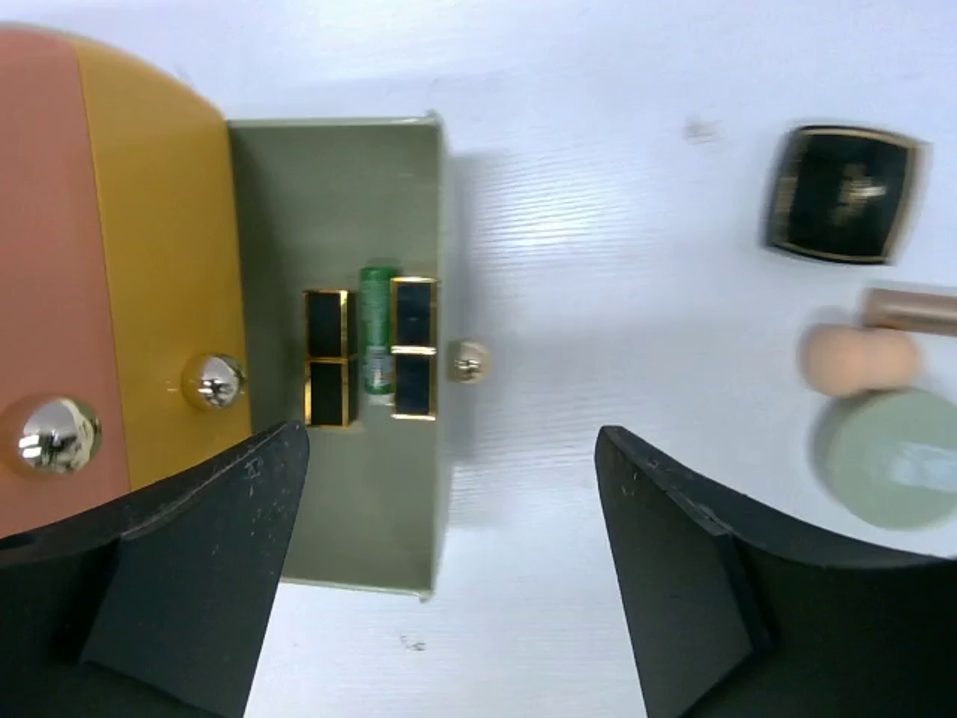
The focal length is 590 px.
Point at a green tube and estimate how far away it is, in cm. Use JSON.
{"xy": [377, 284], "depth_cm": 29.9}
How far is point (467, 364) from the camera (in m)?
0.285
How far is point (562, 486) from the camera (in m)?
0.354
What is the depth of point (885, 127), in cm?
30.2
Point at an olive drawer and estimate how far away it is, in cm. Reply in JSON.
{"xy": [337, 509], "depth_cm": 31.7}
